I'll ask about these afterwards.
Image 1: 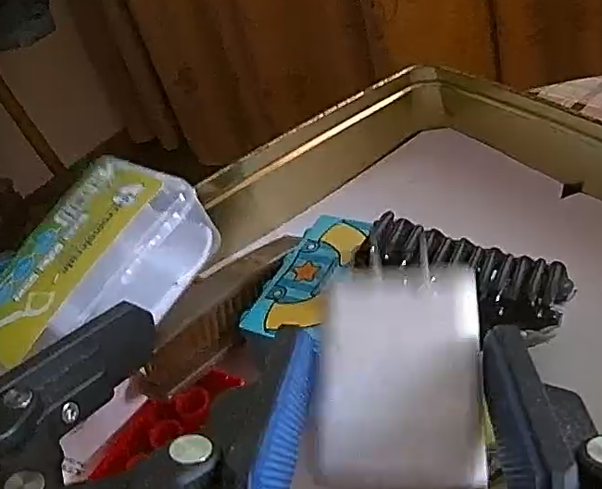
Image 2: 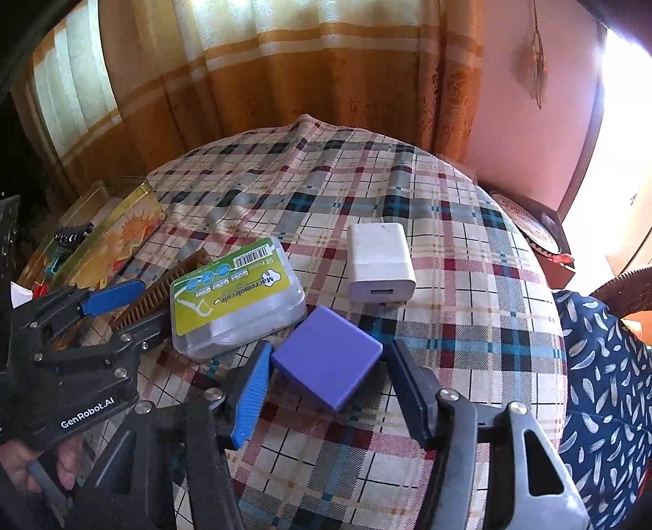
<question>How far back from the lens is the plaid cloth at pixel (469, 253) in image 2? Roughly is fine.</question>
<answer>About 15 centimetres.</answer>
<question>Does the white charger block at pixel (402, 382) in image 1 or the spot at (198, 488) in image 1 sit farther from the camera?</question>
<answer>The white charger block at pixel (402, 382) in image 1.</answer>
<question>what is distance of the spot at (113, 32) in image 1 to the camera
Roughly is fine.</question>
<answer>About 142 centimetres.</answer>
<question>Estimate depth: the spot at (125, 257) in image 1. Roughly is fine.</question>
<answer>About 14 centimetres.</answer>
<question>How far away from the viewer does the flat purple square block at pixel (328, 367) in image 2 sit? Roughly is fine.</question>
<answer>About 11 centimetres.</answer>
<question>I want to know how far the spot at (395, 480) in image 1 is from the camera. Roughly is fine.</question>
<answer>About 10 centimetres.</answer>
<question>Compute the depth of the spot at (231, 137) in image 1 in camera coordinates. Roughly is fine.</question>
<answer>About 143 centimetres.</answer>
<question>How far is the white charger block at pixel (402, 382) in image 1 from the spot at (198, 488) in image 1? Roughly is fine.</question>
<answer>About 5 centimetres.</answer>
